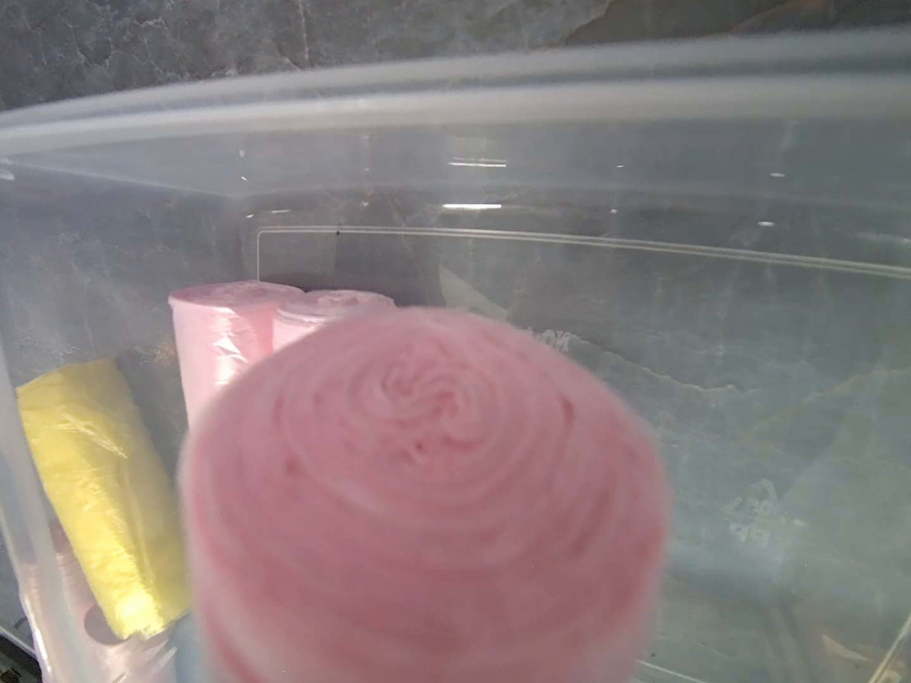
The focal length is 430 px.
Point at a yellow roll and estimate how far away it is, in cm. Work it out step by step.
Location: (107, 486)
Endpoints: (55, 370), (169, 623)
Span in pixels = √((169 - 55)² + (623 - 370)²) = 277 px
Actual span ≈ 13.4 cm
Distance = focal length × actual span / span in pixels = 430 × 13.4 / 277 = 20.8 cm
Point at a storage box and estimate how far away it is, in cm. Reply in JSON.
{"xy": [731, 214], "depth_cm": 12.4}
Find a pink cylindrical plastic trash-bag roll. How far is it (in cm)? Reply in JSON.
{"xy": [221, 314], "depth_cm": 14.4}
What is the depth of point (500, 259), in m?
0.151
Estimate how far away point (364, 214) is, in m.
0.165
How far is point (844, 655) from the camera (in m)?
0.146
